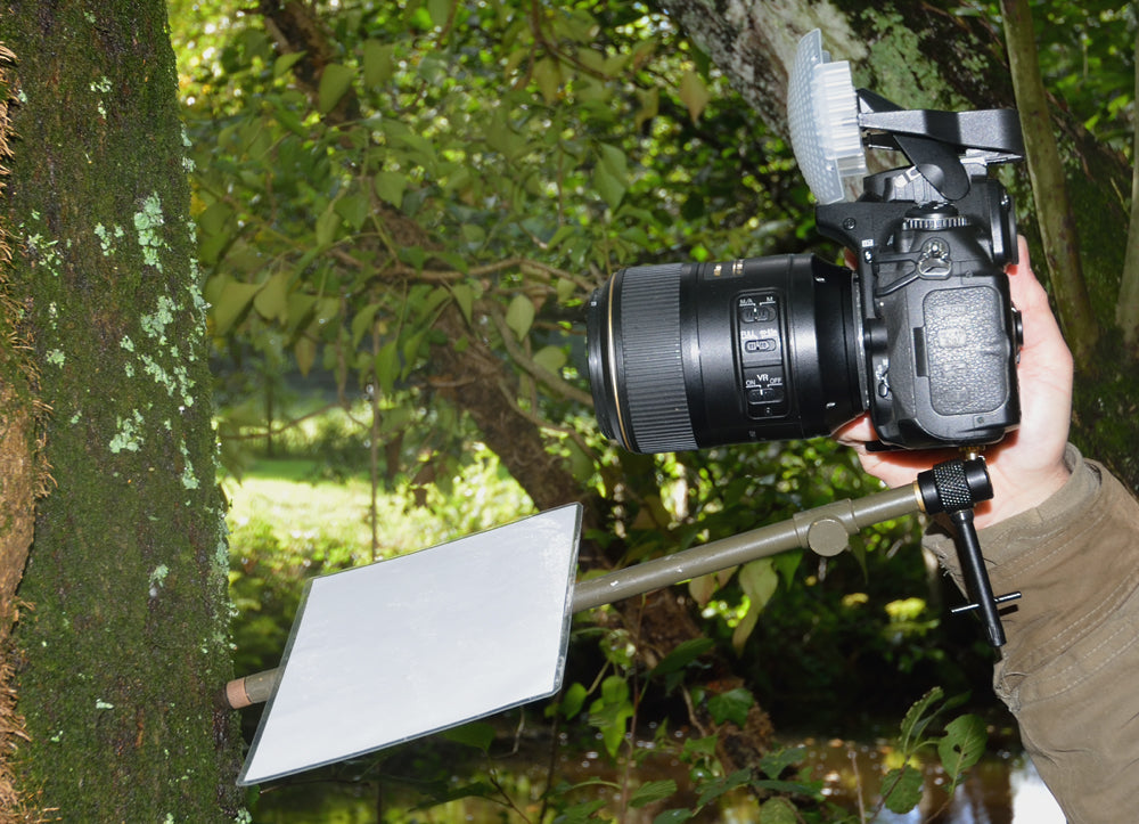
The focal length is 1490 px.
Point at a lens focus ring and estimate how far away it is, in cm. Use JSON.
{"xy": [654, 359], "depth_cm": 66.8}
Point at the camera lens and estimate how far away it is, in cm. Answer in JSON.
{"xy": [723, 353], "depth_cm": 66.4}
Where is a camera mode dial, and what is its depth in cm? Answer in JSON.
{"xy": [935, 222], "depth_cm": 63.1}
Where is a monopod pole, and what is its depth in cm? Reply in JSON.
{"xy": [696, 562], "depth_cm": 61.9}
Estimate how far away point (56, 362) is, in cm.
56.6
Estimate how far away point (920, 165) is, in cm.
63.7
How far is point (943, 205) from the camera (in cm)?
63.6
